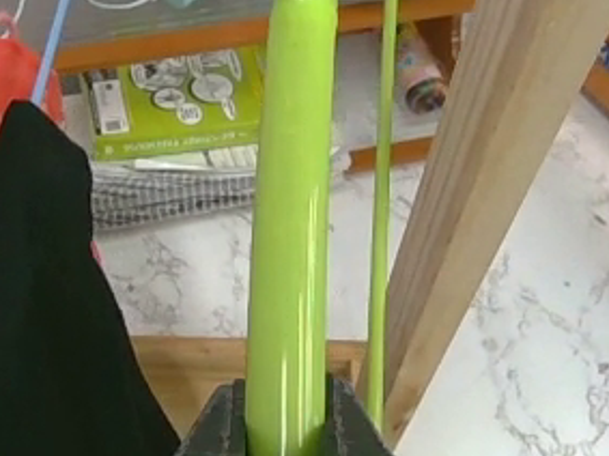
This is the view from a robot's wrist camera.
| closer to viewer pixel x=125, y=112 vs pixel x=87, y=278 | Pixel x=87, y=278. |
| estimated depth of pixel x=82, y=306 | 33.3 cm. |
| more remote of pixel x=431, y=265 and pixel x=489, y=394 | Pixel x=489, y=394. |
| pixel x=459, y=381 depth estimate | 68.2 cm. |
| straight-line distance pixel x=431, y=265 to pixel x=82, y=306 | 14.2 cm. |
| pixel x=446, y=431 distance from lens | 65.8 cm. |
